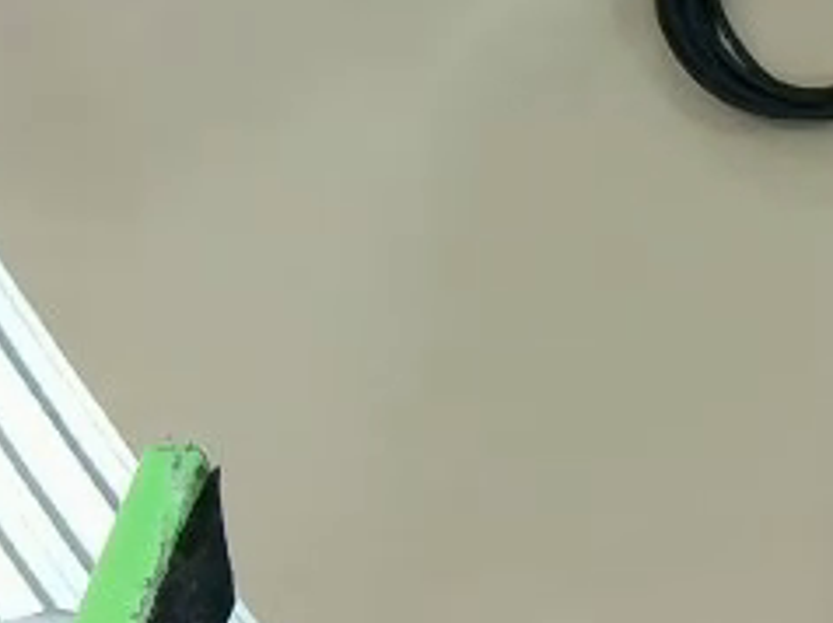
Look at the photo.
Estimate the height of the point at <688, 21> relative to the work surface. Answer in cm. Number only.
1.7
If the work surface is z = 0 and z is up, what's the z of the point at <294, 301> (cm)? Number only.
0.0
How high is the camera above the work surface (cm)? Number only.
48.2
